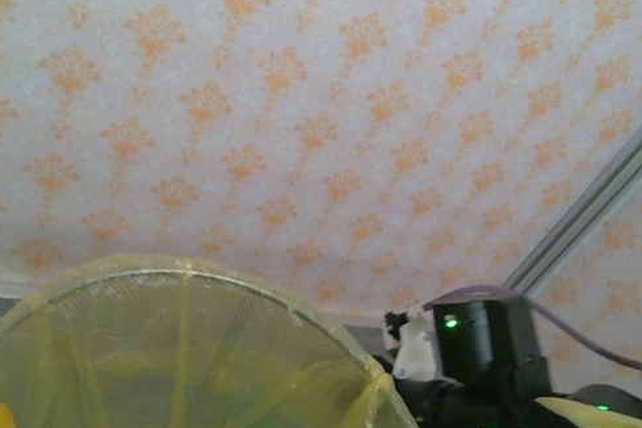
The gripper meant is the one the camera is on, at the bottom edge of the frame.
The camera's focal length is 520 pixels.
In the direction the gripper is pointing, how far off is the bin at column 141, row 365?
(1) 11.6 cm
(2) 23.2 cm
Answer: (2)
The gripper needs to line up with the bin; what side-to-side move does that take?
(1) 9.2 cm to the right
(2) 9.2 cm to the left
Answer: (2)
